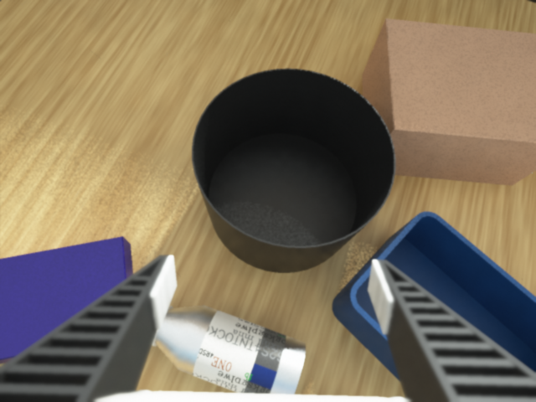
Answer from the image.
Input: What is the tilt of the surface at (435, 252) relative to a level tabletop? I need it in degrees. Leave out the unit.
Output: 90
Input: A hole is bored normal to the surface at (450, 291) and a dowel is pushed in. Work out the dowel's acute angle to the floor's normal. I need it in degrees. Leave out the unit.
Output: 0
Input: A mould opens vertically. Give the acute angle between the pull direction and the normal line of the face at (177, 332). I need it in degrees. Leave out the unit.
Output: 25
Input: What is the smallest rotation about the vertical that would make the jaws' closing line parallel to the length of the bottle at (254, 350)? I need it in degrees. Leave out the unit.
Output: 18
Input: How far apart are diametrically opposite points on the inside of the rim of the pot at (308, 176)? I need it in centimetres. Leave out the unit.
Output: 14.1
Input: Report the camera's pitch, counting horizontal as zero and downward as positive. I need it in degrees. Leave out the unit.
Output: 67
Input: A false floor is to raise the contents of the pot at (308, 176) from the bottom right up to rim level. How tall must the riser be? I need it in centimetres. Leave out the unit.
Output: 8.5
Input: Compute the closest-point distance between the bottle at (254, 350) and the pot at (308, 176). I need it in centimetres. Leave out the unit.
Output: 4.4
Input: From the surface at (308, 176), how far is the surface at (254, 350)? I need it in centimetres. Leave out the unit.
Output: 16.4
